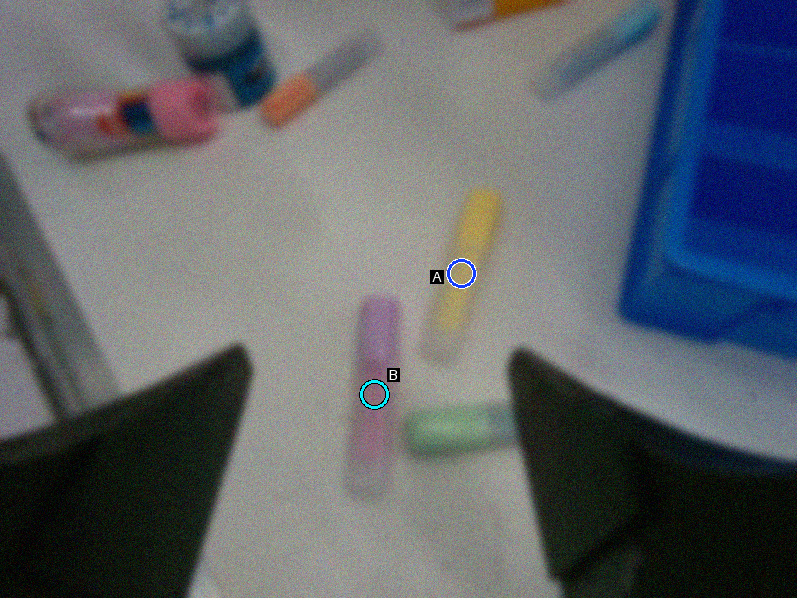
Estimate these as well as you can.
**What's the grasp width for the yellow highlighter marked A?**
Approximately 2.1 cm.

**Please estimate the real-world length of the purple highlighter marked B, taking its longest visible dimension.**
It's 11.6 cm long.

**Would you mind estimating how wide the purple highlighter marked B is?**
Close to 2.0 cm.

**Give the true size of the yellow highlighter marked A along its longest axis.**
About 11.8 cm, I think.

